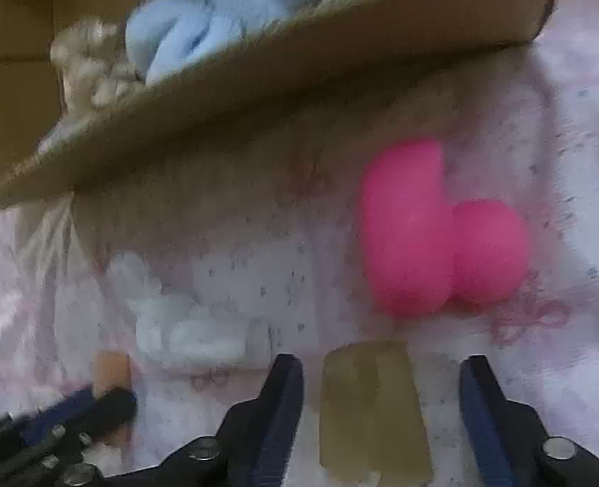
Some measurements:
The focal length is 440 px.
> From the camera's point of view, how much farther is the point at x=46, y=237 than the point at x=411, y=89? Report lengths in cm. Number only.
11.9
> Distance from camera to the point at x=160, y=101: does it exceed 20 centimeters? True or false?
False
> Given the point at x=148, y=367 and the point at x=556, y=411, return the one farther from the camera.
point at x=148, y=367
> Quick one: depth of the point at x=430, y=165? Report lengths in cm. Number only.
9.9
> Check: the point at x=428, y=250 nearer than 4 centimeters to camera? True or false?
False
